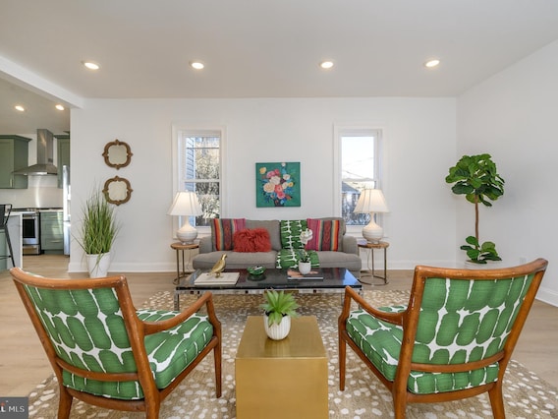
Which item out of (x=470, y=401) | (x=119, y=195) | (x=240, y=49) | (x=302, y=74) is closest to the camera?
(x=470, y=401)

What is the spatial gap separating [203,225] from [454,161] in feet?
13.3

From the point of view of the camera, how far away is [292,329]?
1.46 m

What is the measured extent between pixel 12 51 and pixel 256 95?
2.80m

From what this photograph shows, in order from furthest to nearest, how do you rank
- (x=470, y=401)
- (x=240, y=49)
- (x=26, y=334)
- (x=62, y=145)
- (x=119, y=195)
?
(x=62, y=145), (x=119, y=195), (x=240, y=49), (x=26, y=334), (x=470, y=401)

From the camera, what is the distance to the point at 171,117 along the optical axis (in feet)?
14.2

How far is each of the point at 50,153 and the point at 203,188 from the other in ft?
14.0

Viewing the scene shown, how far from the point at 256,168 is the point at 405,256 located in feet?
8.81

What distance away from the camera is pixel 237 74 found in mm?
3499

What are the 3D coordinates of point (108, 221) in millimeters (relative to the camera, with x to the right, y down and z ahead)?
(-2454, 178, 4016)

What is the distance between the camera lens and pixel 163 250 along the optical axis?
4369mm

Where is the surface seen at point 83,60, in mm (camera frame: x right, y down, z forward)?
(-2203, -1670, 3131)

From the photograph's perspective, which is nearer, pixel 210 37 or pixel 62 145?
pixel 210 37

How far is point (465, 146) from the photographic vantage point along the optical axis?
4205 mm

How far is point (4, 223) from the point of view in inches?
158

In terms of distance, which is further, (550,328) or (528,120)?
(528,120)

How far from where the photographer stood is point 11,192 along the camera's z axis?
6292mm

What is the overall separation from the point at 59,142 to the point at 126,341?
23.3ft

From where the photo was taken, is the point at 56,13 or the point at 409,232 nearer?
the point at 56,13

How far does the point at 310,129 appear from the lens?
4.38m

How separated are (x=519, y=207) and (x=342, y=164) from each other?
227 cm

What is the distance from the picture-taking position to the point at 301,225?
154 inches

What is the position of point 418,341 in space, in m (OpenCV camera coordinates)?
(0.54, 0.51, 1.10)
